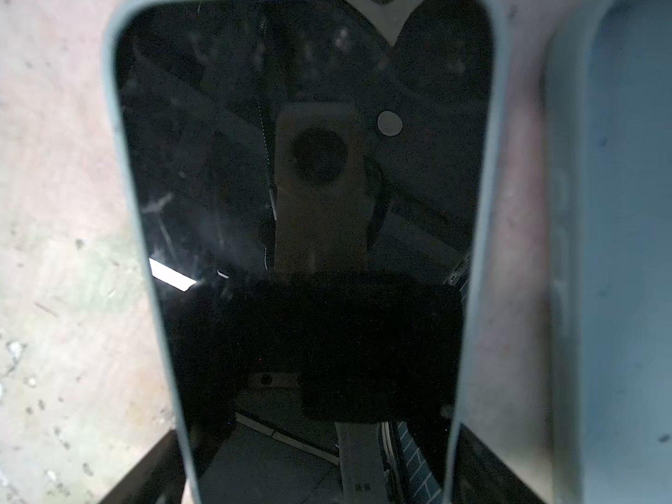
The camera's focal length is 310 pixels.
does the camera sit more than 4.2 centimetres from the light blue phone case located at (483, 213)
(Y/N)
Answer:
Y
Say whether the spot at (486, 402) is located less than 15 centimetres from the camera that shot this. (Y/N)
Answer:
Y
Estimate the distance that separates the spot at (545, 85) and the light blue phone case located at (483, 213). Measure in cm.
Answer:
around 2.8 centimetres
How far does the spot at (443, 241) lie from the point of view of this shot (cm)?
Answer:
around 8.0 centimetres
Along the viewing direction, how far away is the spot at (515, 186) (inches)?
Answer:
around 3.1 inches
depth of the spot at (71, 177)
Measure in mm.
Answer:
around 69 millimetres
